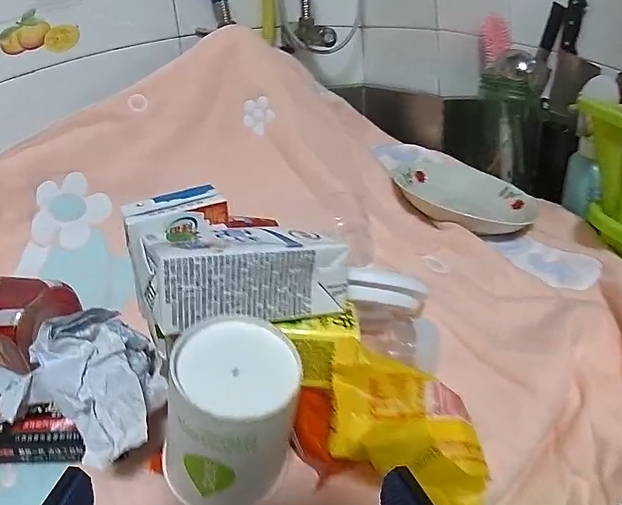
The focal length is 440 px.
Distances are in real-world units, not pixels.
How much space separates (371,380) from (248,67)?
0.437 metres

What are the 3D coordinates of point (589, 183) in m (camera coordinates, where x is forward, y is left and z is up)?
(0.485, -0.359, 0.109)

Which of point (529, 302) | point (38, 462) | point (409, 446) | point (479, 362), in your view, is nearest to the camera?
point (409, 446)

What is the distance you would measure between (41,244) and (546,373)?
51.4 centimetres

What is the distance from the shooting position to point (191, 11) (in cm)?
53.2

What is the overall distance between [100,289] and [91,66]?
0.997ft

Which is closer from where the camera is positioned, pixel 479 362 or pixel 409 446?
pixel 409 446

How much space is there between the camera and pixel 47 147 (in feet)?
1.516

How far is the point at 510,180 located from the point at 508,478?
506 mm

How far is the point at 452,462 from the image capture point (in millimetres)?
173

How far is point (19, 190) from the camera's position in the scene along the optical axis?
1.445ft

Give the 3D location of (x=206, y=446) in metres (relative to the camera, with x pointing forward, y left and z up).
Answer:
(0.157, 0.040, -0.075)

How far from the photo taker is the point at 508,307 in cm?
33.2

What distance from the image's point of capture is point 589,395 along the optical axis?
0.842ft

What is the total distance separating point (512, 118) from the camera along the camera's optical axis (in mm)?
608

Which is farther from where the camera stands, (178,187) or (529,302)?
(178,187)

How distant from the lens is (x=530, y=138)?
60.8cm

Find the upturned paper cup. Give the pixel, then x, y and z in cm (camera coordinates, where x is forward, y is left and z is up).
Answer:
(232, 414), at (15.1, 2.8, -5.8)
